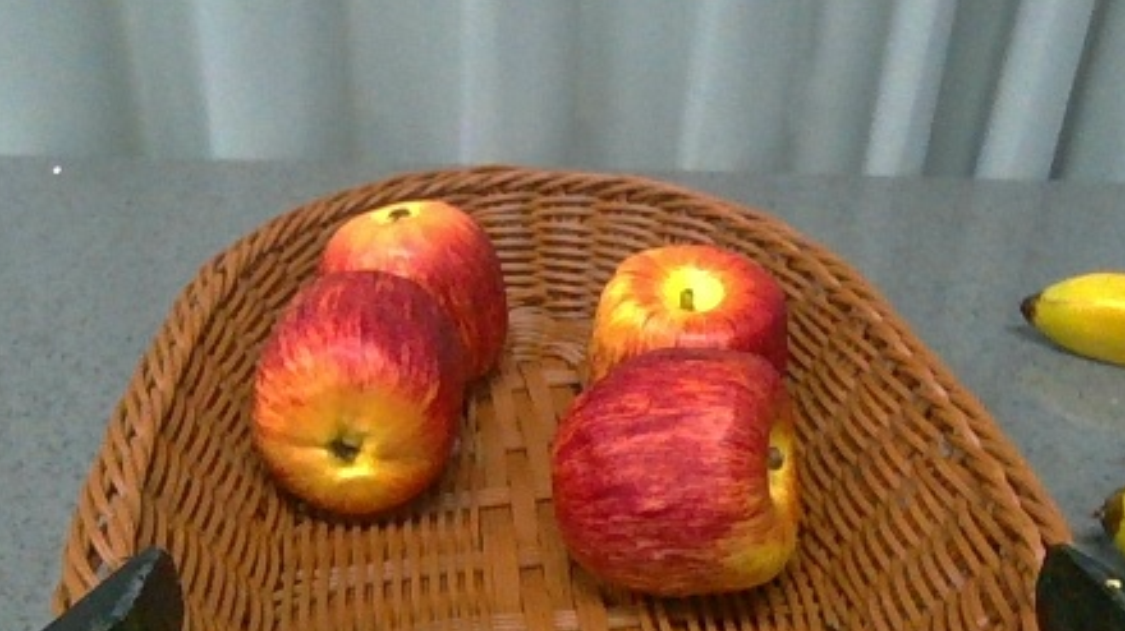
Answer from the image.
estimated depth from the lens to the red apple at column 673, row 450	10.1 inches.
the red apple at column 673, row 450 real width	2.6 inches.
